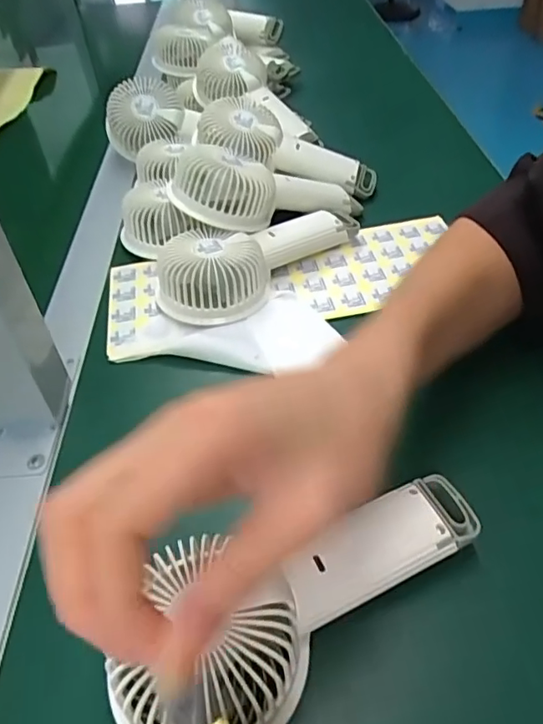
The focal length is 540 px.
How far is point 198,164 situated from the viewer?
0.434 meters

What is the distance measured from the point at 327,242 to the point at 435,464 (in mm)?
215

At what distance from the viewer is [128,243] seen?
1.594 ft

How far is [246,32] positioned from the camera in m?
0.782

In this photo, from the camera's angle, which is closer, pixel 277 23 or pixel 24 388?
pixel 24 388

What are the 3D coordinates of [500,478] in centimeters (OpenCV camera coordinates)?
(14.5, 7.3, 34.2)

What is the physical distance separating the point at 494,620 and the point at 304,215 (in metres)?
0.334

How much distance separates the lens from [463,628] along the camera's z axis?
0.316 meters

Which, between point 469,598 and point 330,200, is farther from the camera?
point 330,200

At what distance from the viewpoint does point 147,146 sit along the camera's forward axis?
560 millimetres

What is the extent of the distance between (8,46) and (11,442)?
1.379 meters

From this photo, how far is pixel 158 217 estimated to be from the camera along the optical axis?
0.476 m

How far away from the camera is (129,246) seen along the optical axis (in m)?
0.486

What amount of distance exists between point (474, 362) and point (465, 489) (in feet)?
0.265

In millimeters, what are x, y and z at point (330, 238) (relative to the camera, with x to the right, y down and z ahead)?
(51, -108, 465)

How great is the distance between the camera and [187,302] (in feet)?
1.348

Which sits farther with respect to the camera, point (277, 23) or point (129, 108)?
point (277, 23)

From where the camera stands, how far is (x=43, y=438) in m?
0.363

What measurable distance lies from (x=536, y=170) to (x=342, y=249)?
0.610 ft

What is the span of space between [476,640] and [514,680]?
0.081ft

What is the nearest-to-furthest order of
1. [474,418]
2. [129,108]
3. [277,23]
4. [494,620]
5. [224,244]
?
1. [494,620]
2. [474,418]
3. [224,244]
4. [129,108]
5. [277,23]

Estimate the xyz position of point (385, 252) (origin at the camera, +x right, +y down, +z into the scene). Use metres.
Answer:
(0.101, -0.097, 0.470)

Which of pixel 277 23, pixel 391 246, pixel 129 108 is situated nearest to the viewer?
pixel 391 246
